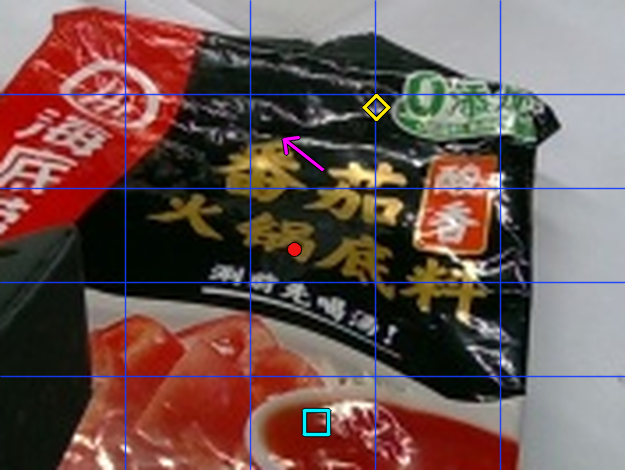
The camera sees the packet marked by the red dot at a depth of 17.1 cm.
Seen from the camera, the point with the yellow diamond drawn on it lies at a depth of 20.9 cm.
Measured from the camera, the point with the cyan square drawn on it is 13.6 cm away.
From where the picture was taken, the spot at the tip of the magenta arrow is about 20.5 cm away.
